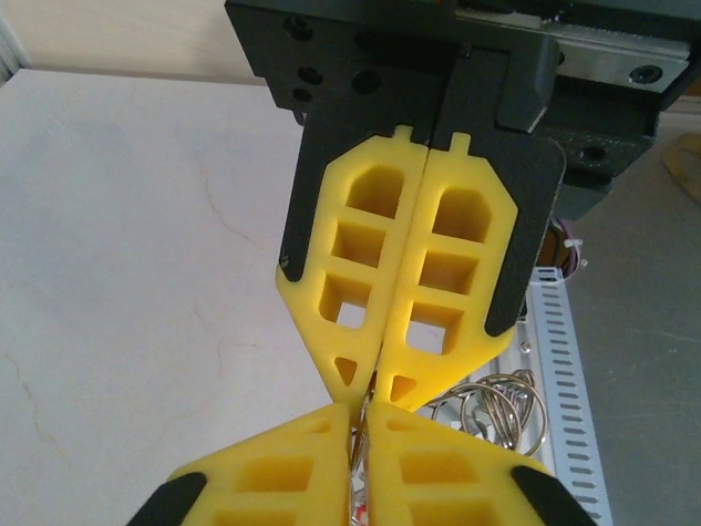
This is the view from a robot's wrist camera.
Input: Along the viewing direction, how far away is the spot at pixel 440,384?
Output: 9.0 centimeters.
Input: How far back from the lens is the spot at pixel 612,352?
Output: 42.9 centimeters.
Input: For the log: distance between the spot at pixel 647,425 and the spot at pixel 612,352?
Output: 7.1 centimeters.
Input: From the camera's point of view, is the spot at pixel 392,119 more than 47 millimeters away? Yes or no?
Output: Yes.
